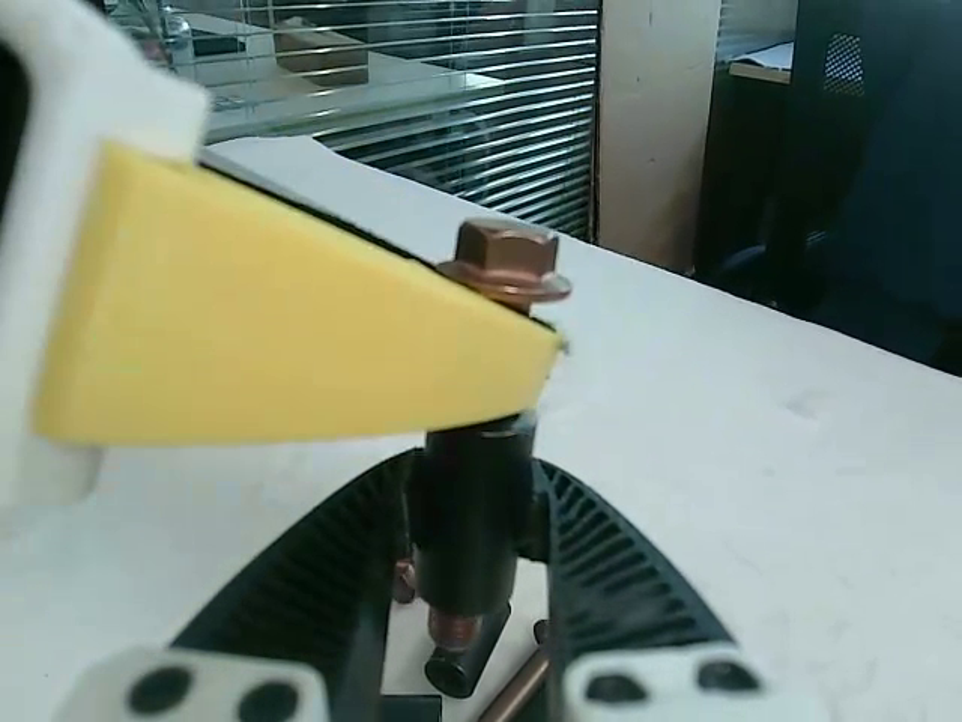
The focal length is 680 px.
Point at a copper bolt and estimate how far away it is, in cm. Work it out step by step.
Position in the image: (505, 259)
Edge pixels: (496, 300), (524, 224)
Apparent size = √((524 − 496)² + (300 − 224)²) = 81 px
Actual size ≈ 1.3 cm
Depth = focal length × actual size ÷ apparent size = 680 × 1.3 ÷ 81 = 10.9 cm
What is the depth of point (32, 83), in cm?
5.9
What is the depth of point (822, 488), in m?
0.31
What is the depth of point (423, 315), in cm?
8.9
